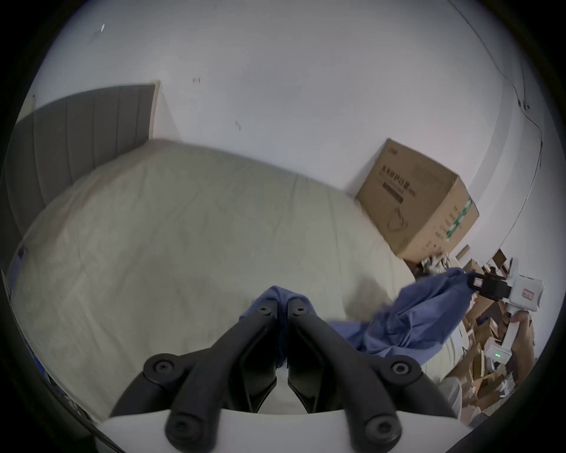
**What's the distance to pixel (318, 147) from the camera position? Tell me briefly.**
From where the picture was taken, pixel (318, 147) is about 94.8 cm away.

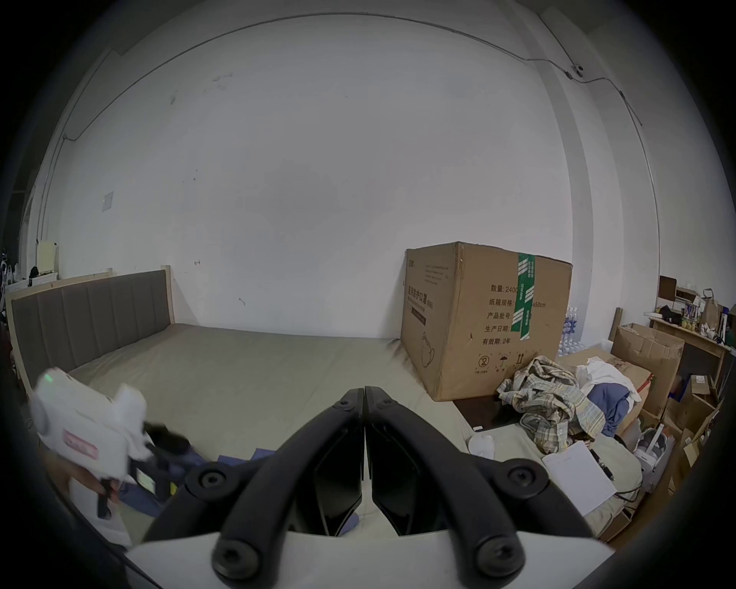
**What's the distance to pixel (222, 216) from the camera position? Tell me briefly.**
From where the picture was taken, pixel (222, 216) is about 104.8 cm away.

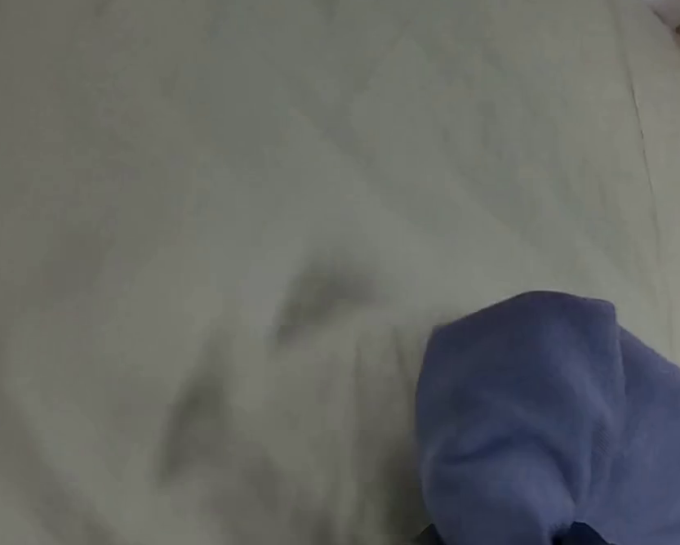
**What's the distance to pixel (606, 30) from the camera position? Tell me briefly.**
From where the picture was taken, pixel (606, 30) is about 47.7 cm away.

